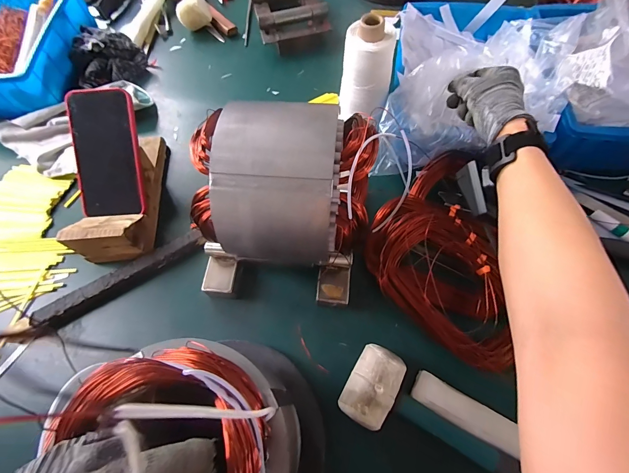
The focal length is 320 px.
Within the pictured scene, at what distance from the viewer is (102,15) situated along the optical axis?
2.226 feet

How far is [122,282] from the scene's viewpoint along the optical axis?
394 mm

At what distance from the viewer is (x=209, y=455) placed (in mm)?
150

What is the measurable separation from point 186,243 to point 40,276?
0.618ft

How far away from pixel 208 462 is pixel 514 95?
1.352ft

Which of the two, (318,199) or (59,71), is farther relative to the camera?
(59,71)

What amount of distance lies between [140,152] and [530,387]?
48.7 cm

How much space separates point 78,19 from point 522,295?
851 millimetres

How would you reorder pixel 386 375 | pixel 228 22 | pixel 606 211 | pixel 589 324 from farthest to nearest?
pixel 228 22
pixel 606 211
pixel 386 375
pixel 589 324

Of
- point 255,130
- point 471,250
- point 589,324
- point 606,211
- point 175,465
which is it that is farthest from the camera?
point 606,211

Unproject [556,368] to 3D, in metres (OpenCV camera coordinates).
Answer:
(0.155, 0.084, 0.202)

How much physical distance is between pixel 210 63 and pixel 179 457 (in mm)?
657

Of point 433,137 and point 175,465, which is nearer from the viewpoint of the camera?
point 175,465

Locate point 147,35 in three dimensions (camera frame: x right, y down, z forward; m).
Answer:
(-0.335, -0.402, 0.634)

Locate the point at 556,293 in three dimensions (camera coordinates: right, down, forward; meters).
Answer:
(0.164, 0.039, 0.215)

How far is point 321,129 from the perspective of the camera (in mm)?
261

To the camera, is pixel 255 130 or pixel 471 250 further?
pixel 471 250

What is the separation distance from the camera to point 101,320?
394 mm

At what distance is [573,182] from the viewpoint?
17.68 inches

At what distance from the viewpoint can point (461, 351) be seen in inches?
13.10

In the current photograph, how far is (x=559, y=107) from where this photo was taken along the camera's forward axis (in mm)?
376

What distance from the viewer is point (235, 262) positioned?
0.389m

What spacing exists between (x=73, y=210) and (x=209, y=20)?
459 mm
